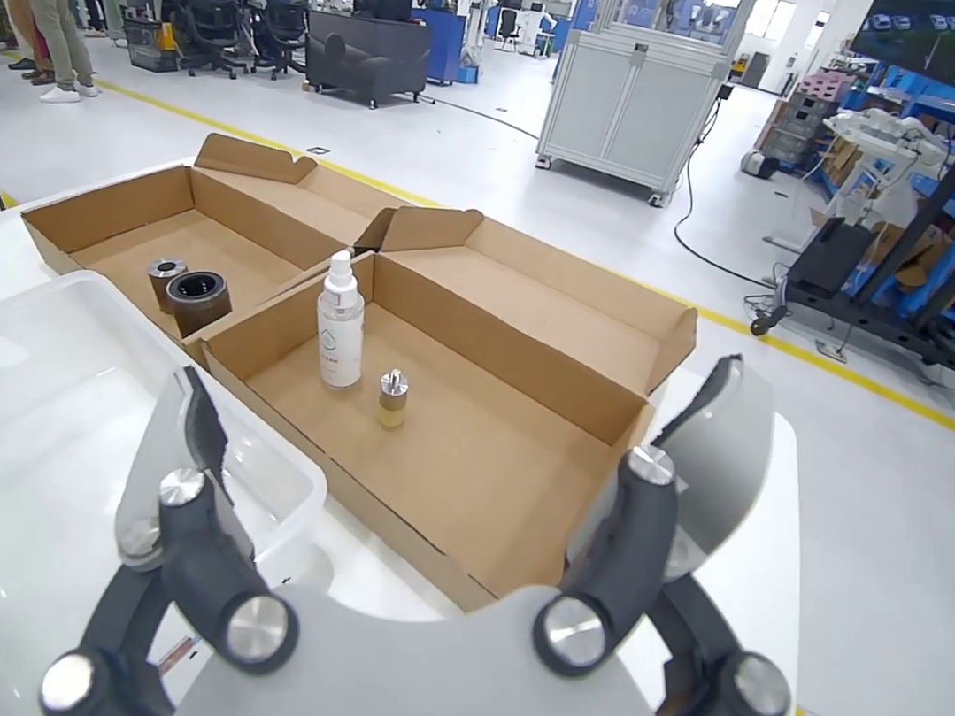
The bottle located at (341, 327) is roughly 3.8 cm across.
